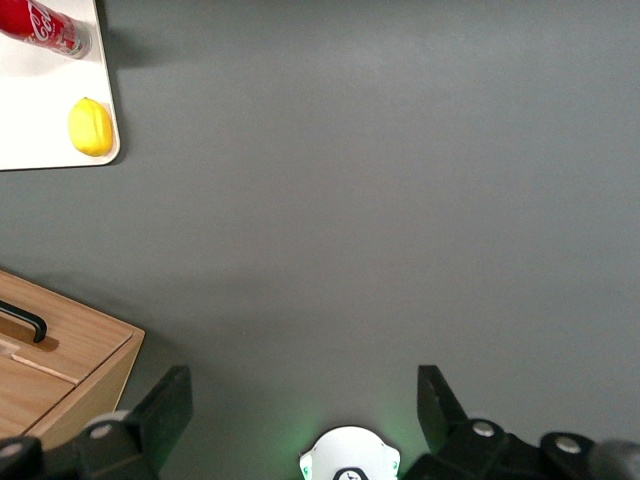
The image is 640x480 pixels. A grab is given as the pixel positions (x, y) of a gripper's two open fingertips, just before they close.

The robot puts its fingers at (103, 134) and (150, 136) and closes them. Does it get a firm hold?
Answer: No

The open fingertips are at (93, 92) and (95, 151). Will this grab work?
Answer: No

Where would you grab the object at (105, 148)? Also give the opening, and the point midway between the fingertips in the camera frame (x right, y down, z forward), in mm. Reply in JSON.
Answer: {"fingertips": [[66, 123], [122, 121]], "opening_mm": 85, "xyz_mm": [-347, -178, 576]}

